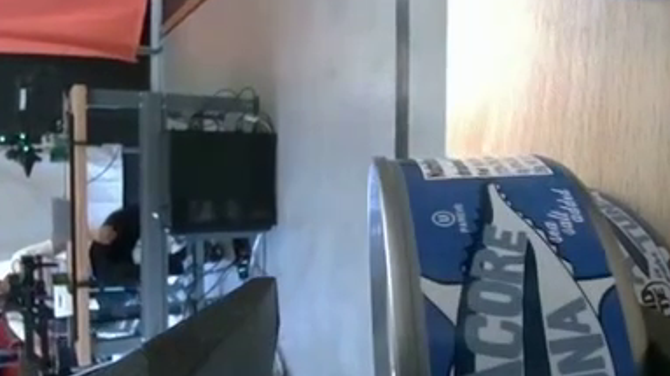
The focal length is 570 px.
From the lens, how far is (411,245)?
8.0 centimetres

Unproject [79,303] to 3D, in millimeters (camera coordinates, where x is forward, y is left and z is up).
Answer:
(2605, 1146, -522)

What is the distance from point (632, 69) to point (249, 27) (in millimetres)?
2996

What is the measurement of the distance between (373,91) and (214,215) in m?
1.048

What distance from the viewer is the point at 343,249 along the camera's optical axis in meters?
2.155

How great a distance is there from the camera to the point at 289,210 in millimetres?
2577

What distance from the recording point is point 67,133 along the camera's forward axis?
8.305 ft

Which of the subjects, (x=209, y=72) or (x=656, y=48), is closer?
(x=656, y=48)

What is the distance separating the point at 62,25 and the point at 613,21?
4.354 m

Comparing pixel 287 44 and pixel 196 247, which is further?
pixel 196 247

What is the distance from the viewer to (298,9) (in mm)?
2474

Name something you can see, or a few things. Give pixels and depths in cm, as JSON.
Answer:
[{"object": "blue Albacore Tuna can", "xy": [518, 343], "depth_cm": 7.3}]

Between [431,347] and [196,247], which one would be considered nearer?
[431,347]

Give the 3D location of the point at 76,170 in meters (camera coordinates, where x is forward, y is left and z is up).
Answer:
(2.470, 1.092, 0.073)

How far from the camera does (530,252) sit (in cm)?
7.8

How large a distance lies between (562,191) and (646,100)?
0.244 feet

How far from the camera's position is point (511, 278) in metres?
0.076

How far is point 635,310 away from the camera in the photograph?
0.075 meters
